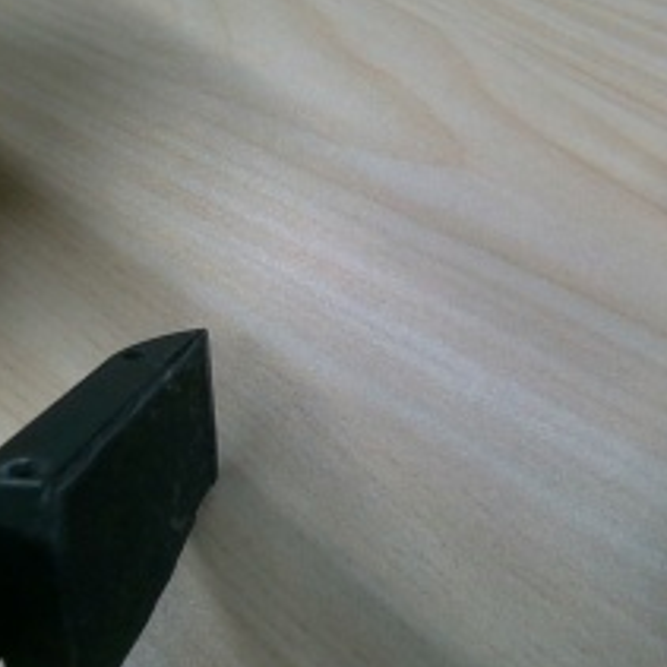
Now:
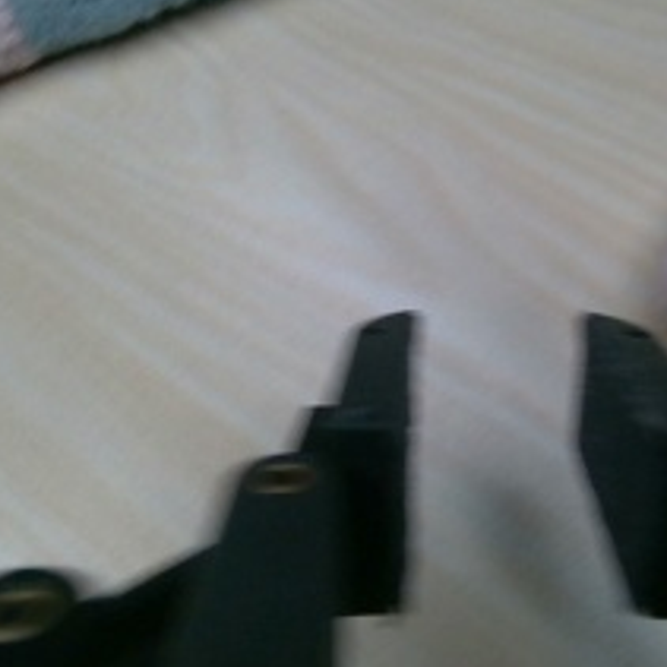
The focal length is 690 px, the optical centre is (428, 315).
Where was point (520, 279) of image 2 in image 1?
[562, 150]
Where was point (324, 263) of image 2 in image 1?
[331, 140]
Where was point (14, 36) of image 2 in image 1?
out of view
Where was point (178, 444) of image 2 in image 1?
hidden
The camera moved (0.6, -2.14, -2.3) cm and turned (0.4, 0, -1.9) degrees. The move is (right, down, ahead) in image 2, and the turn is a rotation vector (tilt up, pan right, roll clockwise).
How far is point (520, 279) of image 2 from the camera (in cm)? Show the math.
In image 1: (562, 150)
Lens distortion: small
Without the rotation = (562, 150) rotated by (-0.4, 0, 1.9) degrees = (567, 160)
Parallax in y = 160 - 279 = -119 px
Pixels from centre = 160 - 315 = -155 px
Depth = (focal length * move down - pixels from centre * move ahead) / parallax = (690 * (-2.14) - (-155) * (-2.3)) / (-119) = (-1476.6 - 356.5) / (-119) = -1833.1 / (-119) = 15.4 cm
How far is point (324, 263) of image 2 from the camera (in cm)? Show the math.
In image 1: (331, 140)
Lens distortion: small
Without the rotation = (331, 140) rotated by (-0.4, 0, 1.9) degrees = (337, 142)
Parallax in y = 142 - 263 = -121 px
Pixels from centre = 142 - 315 = -173 px
Depth = (focal length * move down - pixels from centre * move ahead) / parallax = (690 * (-2.14) - (-173) * (-2.3)) / (-121) = (-1476.6 - 397.9) / (-121) = -1874.5 / (-121) = 15.5 cm
